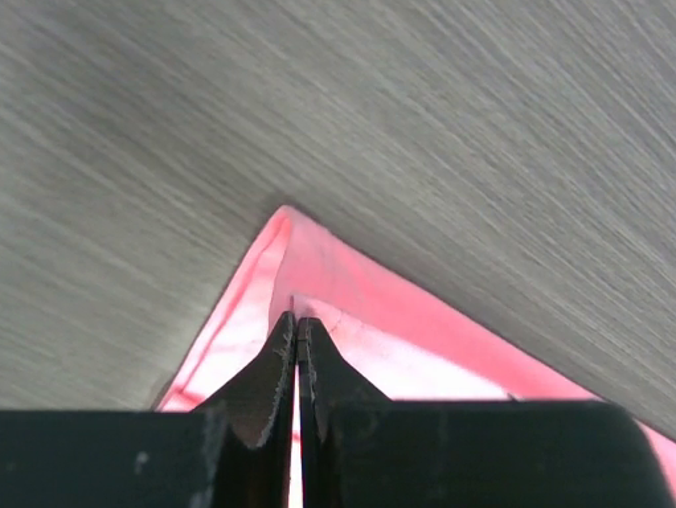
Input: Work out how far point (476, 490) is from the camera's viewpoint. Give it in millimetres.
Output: 31
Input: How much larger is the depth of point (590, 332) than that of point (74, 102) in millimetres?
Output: 97
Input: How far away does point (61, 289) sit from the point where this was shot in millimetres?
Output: 203
